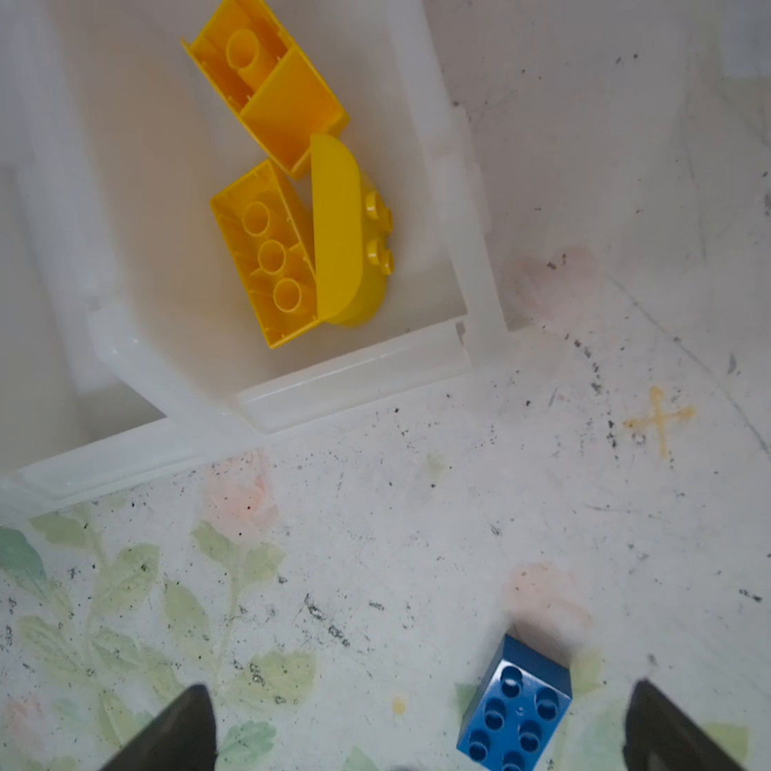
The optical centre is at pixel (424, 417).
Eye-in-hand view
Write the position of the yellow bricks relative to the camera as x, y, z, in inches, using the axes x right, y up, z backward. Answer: (-2.0, 3.1, -7.8)
